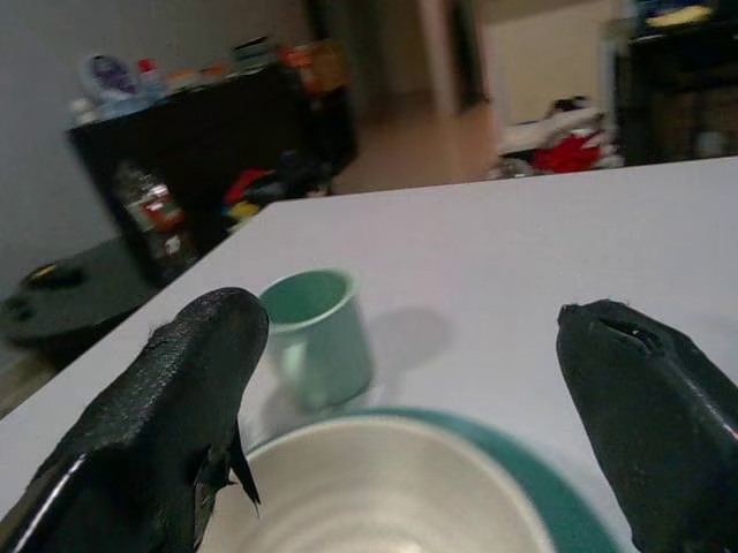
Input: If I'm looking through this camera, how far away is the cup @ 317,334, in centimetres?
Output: around 29.0 centimeters
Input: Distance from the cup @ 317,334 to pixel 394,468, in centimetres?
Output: around 10.8 centimeters
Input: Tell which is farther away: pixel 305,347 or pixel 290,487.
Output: pixel 305,347
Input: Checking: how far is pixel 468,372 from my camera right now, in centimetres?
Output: around 32.5 centimeters
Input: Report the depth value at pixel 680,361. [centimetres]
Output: around 7.0 centimeters
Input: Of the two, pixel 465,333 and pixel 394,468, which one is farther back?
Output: pixel 465,333
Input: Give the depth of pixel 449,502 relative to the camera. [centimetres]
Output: around 18.4 centimeters
